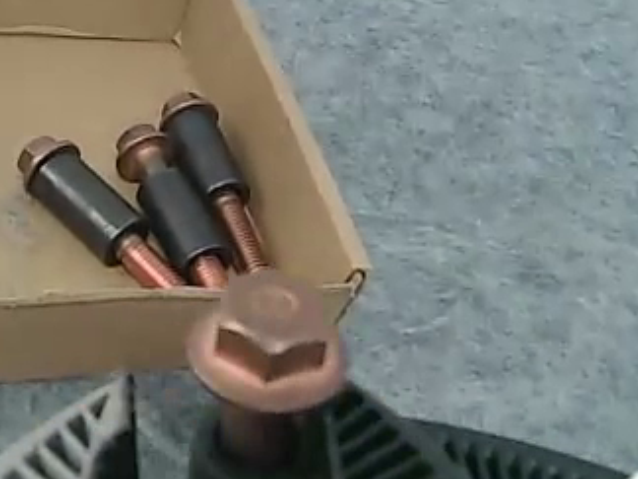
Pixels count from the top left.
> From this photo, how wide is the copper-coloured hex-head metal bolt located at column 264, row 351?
Maybe 1.9 cm.
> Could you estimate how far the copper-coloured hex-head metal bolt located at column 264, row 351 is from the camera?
The depth is 10.9 cm.
